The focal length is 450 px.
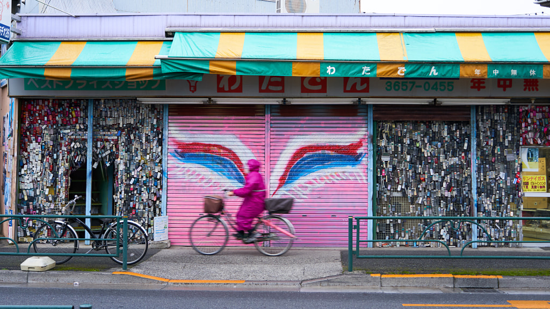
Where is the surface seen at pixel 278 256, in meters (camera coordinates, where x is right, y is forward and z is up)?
(0.07, 8.67, -1.97)

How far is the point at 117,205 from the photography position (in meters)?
9.93

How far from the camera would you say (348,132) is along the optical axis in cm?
971

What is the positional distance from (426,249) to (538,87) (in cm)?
408

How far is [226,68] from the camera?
8555 mm

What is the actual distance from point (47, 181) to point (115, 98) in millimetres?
2379

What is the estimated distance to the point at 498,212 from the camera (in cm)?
968

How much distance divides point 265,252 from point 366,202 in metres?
2.52

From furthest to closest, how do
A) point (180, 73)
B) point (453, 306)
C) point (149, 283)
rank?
point (180, 73) > point (149, 283) > point (453, 306)

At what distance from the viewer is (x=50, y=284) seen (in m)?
7.05

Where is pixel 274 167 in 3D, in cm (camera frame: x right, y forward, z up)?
(-2, 974, -27)

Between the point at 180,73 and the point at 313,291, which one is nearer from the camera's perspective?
the point at 313,291

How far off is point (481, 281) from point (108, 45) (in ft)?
27.5

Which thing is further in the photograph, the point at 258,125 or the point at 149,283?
the point at 258,125

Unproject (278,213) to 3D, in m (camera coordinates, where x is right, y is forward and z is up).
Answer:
(0.07, 8.55, -1.11)

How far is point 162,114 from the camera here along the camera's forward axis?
988cm

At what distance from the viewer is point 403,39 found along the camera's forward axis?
925cm

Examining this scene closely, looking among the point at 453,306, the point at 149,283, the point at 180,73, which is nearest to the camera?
the point at 453,306

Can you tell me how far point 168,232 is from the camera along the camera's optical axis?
384 inches

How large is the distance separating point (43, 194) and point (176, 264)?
4071mm

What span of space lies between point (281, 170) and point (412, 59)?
347 cm

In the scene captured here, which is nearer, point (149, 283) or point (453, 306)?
point (453, 306)

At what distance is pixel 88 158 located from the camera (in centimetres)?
986
